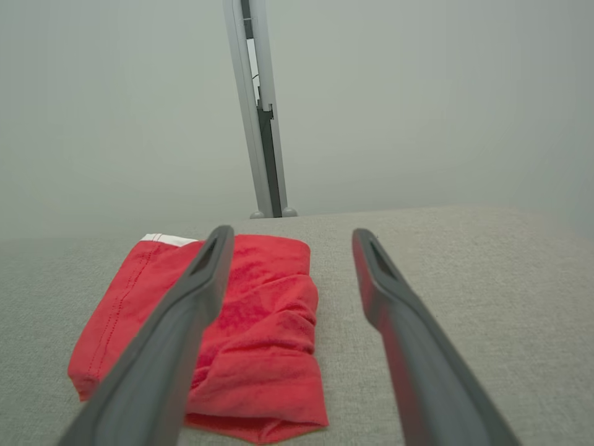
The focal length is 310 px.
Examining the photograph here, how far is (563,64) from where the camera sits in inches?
23.41

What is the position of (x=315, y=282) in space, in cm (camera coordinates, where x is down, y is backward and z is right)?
(5.9, -30.3, 1.9)

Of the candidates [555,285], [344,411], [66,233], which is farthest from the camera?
[66,233]

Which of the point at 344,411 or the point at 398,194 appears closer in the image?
the point at 344,411

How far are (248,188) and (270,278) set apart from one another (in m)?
0.555

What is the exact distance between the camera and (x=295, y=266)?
0.249 metres

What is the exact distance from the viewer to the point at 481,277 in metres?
0.291

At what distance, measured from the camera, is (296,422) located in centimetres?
18.2

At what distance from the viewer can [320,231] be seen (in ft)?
1.332

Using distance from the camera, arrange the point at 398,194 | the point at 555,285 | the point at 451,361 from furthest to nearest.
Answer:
the point at 398,194 → the point at 555,285 → the point at 451,361

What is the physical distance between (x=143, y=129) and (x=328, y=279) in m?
0.619

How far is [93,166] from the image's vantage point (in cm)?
73.9

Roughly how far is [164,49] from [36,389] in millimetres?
643

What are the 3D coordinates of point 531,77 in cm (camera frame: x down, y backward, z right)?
(-30.4, -61.0, 49.0)

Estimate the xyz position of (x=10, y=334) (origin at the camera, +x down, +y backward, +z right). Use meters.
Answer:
(0.106, -0.274, -0.271)

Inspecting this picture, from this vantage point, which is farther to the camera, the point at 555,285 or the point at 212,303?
the point at 555,285

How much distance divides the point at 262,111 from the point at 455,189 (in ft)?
1.644

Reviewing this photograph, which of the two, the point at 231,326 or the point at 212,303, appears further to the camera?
the point at 231,326

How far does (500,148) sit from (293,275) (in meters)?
0.680

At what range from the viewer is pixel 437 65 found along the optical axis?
0.616 m

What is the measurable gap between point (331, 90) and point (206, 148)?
0.318 metres

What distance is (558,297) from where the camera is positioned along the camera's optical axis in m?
0.260

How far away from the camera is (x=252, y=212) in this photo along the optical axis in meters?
0.789
